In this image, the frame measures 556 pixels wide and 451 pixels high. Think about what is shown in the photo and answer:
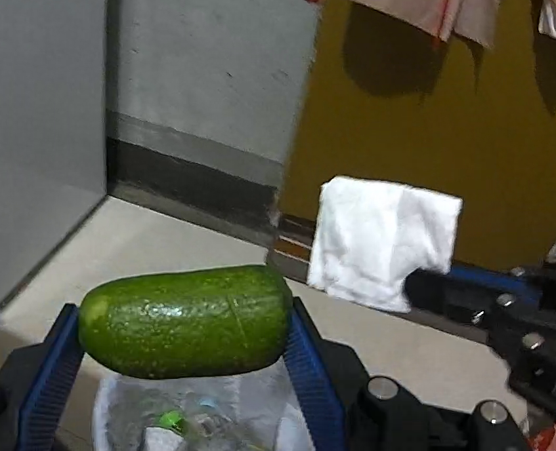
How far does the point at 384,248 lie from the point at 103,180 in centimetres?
90.0

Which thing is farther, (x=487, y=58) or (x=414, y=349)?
(x=414, y=349)

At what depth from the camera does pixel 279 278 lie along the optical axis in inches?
4.80

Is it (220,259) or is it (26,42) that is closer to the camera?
(26,42)

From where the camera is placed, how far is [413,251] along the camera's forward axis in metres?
0.17

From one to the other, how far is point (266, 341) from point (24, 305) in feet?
2.46

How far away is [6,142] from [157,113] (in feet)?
1.43

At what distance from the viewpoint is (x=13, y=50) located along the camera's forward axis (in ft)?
1.57

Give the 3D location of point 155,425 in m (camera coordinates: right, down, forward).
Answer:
(-0.151, 0.271, 0.477)

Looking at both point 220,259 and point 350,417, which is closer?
point 350,417

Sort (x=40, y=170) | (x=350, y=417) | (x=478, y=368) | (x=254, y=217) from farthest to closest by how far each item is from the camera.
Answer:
(x=254, y=217) → (x=478, y=368) → (x=40, y=170) → (x=350, y=417)

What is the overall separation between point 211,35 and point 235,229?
0.48 meters

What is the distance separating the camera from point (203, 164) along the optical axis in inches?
38.47

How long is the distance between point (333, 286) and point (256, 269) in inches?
3.02

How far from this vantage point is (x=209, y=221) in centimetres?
102.7

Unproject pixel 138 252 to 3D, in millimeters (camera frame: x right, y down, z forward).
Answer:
(-314, 62, 875)

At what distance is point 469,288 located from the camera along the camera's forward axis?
15.0 cm

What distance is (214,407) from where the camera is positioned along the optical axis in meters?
0.48

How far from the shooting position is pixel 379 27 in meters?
0.67

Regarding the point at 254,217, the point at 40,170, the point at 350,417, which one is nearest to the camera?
the point at 350,417

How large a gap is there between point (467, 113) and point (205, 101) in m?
0.58

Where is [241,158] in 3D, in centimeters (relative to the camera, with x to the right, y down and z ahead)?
(-8.4, -16.0, 95.3)

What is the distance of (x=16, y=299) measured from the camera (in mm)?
669
